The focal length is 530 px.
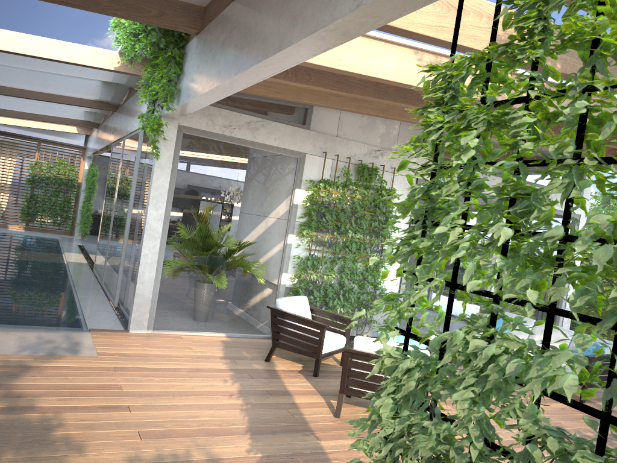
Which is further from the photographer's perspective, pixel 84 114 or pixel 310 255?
pixel 84 114

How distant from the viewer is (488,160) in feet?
5.99

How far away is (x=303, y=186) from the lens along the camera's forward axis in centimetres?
757

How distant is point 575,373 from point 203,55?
4595 mm

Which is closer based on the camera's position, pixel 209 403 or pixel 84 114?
pixel 209 403

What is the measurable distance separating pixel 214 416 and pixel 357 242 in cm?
403

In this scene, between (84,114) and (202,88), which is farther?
(84,114)

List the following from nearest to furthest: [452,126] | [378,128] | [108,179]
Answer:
[452,126], [378,128], [108,179]

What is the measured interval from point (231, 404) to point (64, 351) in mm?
2000

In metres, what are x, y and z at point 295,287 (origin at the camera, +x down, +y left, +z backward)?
(0.77, 0.18, -7.38)

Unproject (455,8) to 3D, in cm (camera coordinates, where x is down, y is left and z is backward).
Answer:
(-168, -111, -403)

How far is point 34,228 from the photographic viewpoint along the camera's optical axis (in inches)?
715

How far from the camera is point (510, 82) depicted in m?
1.71

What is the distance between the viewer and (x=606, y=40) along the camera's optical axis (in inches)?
54.2

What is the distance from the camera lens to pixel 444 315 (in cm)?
188

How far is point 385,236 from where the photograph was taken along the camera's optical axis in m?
8.08

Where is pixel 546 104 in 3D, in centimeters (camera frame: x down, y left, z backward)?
(-37, -70, -157)

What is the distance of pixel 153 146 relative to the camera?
6195 mm

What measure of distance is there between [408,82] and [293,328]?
2.97m

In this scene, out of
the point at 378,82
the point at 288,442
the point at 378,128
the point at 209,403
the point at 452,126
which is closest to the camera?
the point at 452,126

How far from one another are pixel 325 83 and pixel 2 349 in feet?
14.2

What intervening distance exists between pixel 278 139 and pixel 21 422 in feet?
15.4

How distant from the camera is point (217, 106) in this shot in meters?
6.90
